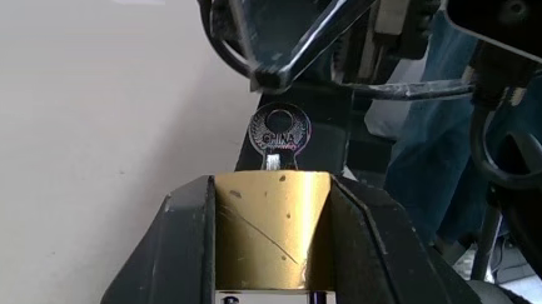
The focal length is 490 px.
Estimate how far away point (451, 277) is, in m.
0.068
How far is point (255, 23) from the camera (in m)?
0.080
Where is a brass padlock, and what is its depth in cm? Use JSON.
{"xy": [272, 232], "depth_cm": 9.2}
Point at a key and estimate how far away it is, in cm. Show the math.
Position in the image: (277, 133)
Endpoints: (249, 136), (309, 136)
Apparent span = 309 - 249 = 60 px
Physical span ≈ 1.5 cm
Depth = focal length · physical span / apparent span = 490 · 1.5 / 60 = 12.2 cm
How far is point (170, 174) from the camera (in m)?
0.311
